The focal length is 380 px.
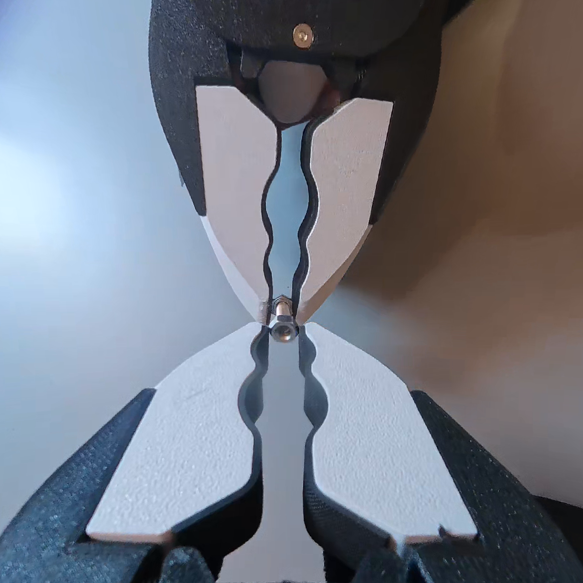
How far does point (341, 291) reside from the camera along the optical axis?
0.23 m

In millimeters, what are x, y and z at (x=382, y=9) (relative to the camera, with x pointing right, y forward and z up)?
(27, 128, 80)

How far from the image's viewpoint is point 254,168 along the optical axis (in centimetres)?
14.4

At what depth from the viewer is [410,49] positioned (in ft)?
0.45

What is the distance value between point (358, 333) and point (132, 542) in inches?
7.15

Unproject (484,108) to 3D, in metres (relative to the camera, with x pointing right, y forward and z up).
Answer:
(0.111, 0.243, 0.100)

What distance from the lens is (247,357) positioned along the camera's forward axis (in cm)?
10.6

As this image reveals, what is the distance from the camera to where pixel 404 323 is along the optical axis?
225 millimetres

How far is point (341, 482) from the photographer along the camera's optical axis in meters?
0.07

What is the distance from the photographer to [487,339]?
0.22 metres

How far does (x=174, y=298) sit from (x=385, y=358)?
13.1 centimetres

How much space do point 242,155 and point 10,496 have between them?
242 millimetres

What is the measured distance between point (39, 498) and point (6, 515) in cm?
22.2

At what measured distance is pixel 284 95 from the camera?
0.543 feet

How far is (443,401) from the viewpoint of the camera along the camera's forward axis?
21.6 centimetres

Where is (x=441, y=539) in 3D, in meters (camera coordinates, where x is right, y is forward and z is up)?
(0.025, 0.057, -0.041)
